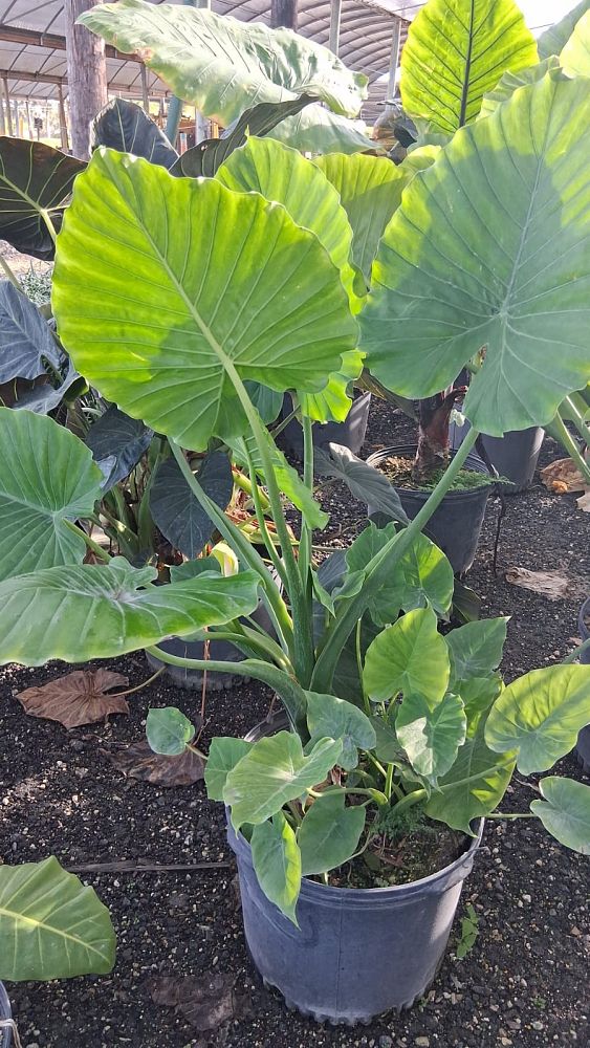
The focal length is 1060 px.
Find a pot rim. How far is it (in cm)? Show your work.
Position in the image: (364, 891)
Edges: (244, 738), (433, 887)
Size in pixels = sqrt((433 - 244)**2 + (887 - 738)**2) = 241 px
Real size ~ 34.6 cm
Distance = focal length * real size / size in pixels = 1060 * 34.6 / 241 = 152.2 cm
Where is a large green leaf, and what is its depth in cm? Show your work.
Position in the image: (192, 295)
Edges: (63, 232), (336, 367)
Size in pixels = sqrt((336 - 63)**2 + (367 - 232)**2) = 305 px
Real size ~ 39.0 cm
Distance = focal length * real size / size in pixels = 1060 * 39.0 / 305 = 135.5 cm
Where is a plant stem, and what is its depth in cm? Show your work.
Position in the image: (380, 571)
Edges: (311, 686), (475, 429)
Size in pixels = sqrt((475 - 311)**2 + (686 - 429)**2) = 305 px
Real size ~ 47.0 cm
Distance = focal length * real size / size in pixels = 1060 * 47.0 / 305 = 163.3 cm
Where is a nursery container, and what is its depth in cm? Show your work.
Position in the image: (350, 935)
Edges: (245, 922), (444, 947)
Size in pixels = sqrt((444 - 245)**2 + (947 - 922)**2) = 201 px
Real size ~ 30.9 cm
Distance = focal length * real size / size in pixels = 1060 * 30.9 / 201 = 163.0 cm
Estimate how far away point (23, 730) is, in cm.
232.3
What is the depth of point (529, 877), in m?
1.954
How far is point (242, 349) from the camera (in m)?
1.435
